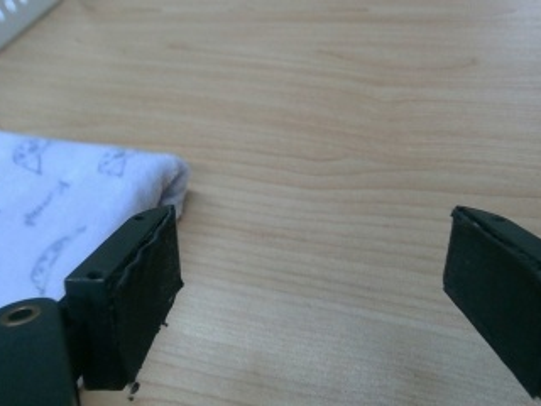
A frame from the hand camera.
**Question:** the spot at (224, 21) further than 40cm from cam
True or false?
**Answer:** False.

**Question:** distance from camera to the spot at (259, 295)? (in centimetres)
**Answer:** Approximately 14.9cm.

**Question:** Need depth of the spot at (443, 364) from the camera. (in centimetres)
**Answer:** Approximately 12.3cm.

**Question:** When you look at this photo, can you tell me which of the two, the spot at (249, 305) or the spot at (158, 107), is positioned farther away from the camera that took it?
**Answer:** The spot at (158, 107).

